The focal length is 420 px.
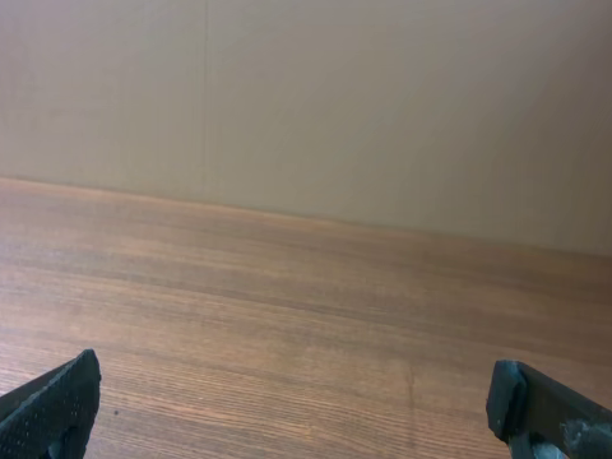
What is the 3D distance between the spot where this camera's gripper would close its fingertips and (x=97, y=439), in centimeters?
25.2

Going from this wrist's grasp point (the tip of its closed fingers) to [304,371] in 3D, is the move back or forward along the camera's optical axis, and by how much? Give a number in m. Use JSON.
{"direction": "forward", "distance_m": 0.256}

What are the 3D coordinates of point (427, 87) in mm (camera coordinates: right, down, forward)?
(161, -189, 549)

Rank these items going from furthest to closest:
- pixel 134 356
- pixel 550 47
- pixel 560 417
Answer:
pixel 550 47, pixel 134 356, pixel 560 417

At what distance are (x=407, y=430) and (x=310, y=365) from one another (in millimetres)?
93

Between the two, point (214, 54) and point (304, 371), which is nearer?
point (304, 371)

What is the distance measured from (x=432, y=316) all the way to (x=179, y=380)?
26.3cm

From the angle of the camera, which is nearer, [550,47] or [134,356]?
[134,356]

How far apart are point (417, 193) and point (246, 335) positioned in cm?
35.1

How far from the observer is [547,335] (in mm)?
428

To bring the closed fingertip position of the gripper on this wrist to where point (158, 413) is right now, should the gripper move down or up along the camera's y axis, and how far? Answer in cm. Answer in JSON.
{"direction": "down", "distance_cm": 10.0}

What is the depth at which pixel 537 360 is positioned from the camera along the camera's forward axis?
0.394m

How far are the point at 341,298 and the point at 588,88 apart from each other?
1.379ft

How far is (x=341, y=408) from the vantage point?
31.9cm

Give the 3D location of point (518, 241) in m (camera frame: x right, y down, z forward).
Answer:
(0.321, 0.018, 0.627)

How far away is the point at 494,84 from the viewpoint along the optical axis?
1.768ft

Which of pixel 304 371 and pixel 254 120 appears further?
pixel 254 120

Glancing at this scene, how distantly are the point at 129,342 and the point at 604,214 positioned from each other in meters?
0.643

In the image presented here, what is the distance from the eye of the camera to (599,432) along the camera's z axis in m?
0.065

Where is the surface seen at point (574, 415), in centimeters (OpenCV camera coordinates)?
(4.6, 3.2, 7.0)

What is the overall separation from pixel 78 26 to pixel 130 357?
0.477 metres

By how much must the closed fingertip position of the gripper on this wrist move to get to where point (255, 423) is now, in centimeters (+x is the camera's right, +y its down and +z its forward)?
(-3.5, 10.7, 20.5)

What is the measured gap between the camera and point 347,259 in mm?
534

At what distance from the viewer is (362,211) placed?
0.633 m

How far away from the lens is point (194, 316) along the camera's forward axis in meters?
0.401

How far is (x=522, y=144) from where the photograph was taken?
567 millimetres

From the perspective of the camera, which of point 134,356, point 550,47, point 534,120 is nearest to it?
point 134,356
